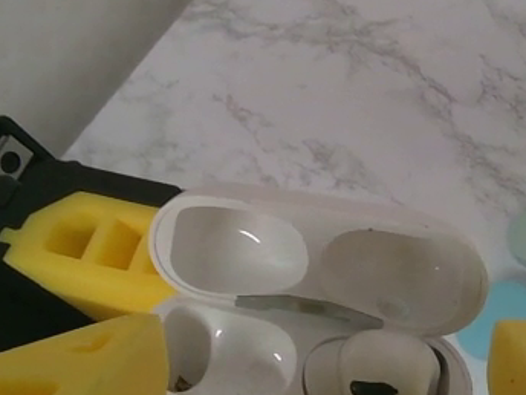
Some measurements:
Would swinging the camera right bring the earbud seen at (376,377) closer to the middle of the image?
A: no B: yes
B
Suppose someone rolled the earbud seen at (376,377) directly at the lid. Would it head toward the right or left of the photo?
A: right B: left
B
